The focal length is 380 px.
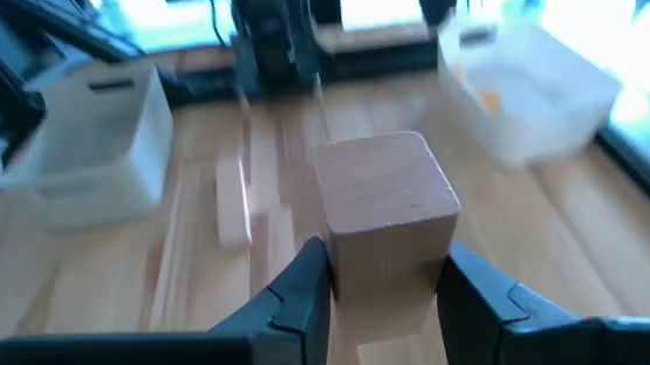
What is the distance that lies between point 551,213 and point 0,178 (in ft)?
1.724

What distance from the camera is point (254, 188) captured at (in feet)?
1.429

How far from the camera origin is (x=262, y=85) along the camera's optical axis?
1.801ft

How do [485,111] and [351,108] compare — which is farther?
[351,108]

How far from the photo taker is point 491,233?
0.364 metres

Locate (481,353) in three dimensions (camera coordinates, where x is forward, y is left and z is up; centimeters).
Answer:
(6.9, -2.9, -3.2)

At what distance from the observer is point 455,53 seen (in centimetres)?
50.8

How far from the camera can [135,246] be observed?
39.4 cm

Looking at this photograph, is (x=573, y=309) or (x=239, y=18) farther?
(x=239, y=18)

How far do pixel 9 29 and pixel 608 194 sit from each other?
739 millimetres

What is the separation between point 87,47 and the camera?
0.484 m

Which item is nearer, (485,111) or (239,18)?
(485,111)

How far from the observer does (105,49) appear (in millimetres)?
492

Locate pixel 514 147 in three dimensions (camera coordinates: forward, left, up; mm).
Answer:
(402, -206, 37)

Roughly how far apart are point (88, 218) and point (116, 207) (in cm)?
3.6

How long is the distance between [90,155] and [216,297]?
28.3cm

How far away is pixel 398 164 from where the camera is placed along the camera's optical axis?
0.091 meters

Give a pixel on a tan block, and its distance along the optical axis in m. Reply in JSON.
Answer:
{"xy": [385, 214], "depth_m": 0.081}
